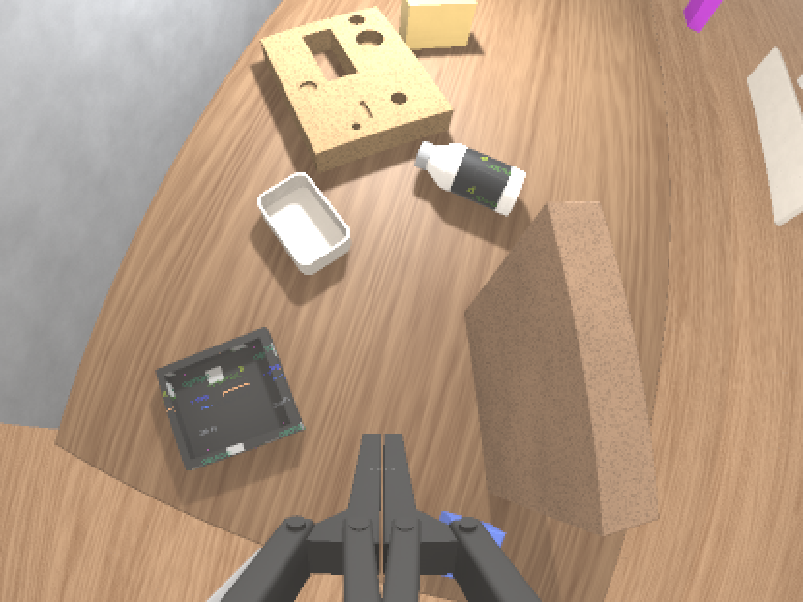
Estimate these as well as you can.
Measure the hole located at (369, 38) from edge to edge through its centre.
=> 1.4 inches
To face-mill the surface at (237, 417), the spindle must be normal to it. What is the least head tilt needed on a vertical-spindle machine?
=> 0 degrees
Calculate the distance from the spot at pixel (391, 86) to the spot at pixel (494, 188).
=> 7.0 inches
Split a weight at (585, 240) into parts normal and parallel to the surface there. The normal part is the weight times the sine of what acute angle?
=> 90 degrees
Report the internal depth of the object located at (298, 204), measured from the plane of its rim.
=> 1.0 inches
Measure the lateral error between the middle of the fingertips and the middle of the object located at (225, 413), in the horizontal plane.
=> 5.6 inches
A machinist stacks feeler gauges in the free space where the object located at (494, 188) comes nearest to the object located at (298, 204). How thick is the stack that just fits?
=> 4.0 inches
